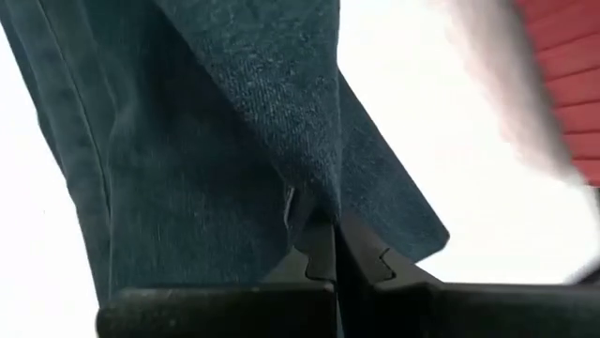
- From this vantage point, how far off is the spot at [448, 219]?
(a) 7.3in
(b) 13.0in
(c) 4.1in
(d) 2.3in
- (b)
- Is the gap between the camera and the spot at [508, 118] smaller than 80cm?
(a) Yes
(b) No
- (a)
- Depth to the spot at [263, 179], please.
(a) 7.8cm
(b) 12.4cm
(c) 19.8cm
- (c)
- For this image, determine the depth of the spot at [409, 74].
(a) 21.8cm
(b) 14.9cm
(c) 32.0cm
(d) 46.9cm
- (c)
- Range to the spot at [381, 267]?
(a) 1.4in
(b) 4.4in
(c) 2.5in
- (c)
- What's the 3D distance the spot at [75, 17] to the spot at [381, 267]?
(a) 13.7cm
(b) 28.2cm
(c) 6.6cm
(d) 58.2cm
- (b)
